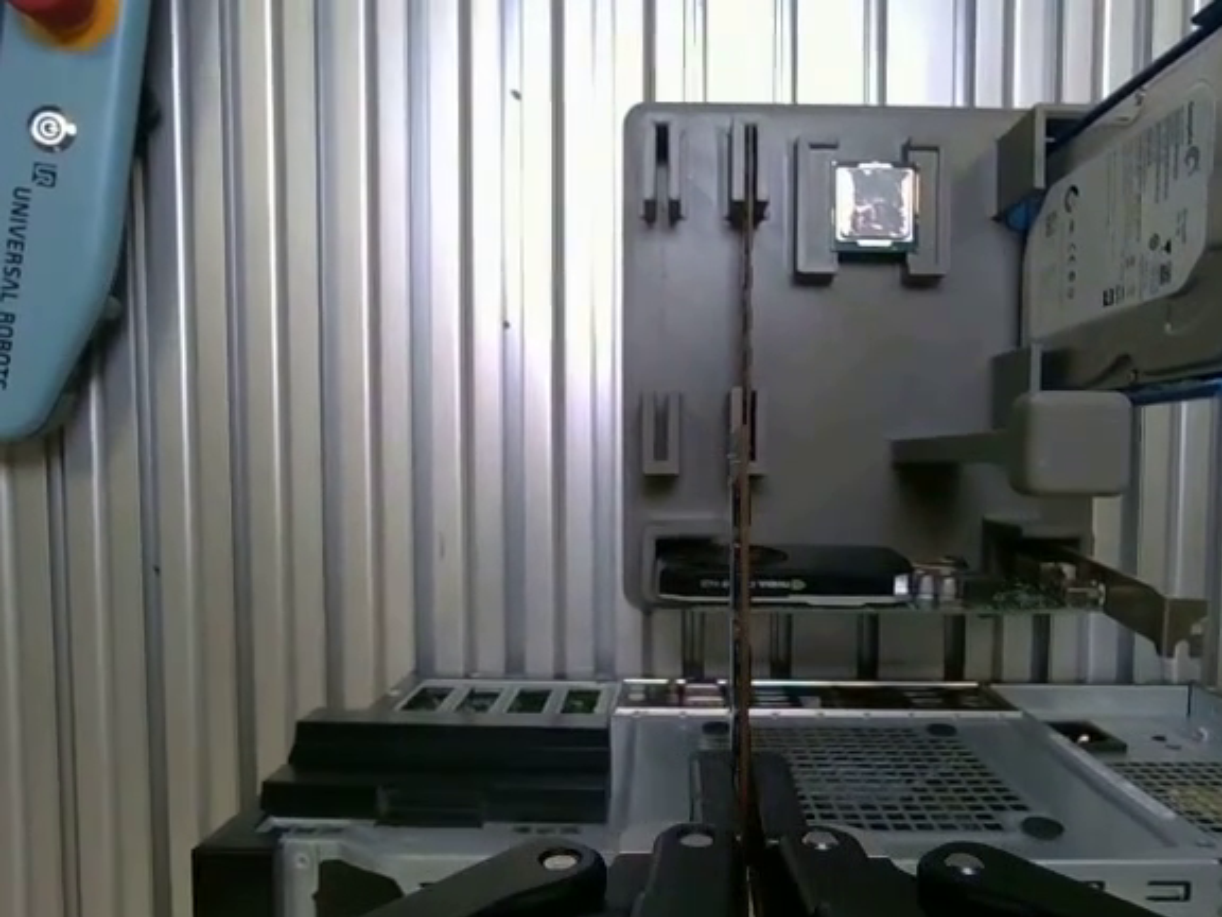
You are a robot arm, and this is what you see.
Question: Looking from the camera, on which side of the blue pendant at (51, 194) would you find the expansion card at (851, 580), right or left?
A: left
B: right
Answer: B

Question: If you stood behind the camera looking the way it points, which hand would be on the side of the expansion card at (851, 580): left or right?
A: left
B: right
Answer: B

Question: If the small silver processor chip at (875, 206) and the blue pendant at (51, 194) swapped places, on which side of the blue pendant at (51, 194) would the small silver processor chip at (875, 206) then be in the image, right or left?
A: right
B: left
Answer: B

